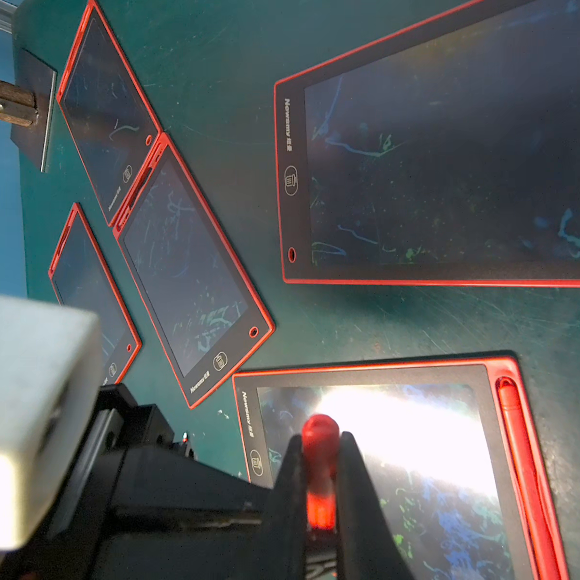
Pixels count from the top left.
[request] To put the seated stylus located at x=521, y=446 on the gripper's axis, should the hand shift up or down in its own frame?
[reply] down
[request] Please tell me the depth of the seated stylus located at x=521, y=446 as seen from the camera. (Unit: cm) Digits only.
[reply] 17.5
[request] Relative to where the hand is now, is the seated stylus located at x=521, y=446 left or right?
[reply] right
